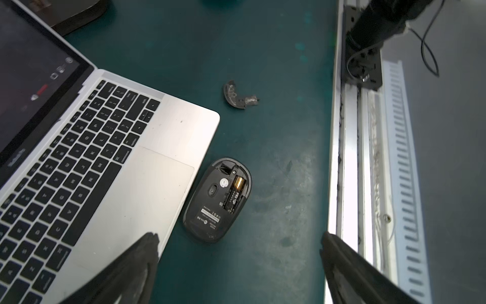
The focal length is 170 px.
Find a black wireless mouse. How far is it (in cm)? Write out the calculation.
Location: (220, 196)
Endpoints: (196, 187), (239, 212)
Apparent size = sqrt((239 - 196)**2 + (212 - 187)**2) = 50 px
Actual size ~ 5.7 cm
Distance from the camera = focal length * actual size / apparent size = 170 * 5.7 / 50 = 19.4 cm
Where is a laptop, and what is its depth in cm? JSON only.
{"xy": [105, 144], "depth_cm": 23.1}
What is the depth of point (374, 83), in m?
0.304
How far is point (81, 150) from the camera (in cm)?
22.4
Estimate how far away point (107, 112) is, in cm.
24.6
